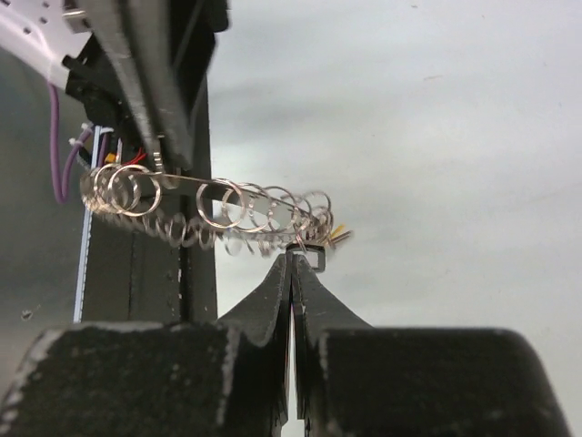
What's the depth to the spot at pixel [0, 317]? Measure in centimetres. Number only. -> 42.2
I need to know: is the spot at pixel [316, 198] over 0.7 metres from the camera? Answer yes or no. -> no
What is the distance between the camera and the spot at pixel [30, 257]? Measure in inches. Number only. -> 17.7
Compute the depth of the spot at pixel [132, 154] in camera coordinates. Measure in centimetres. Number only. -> 47.9
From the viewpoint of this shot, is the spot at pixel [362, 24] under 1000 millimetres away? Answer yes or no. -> yes
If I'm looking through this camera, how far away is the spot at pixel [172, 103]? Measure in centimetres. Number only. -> 14.2
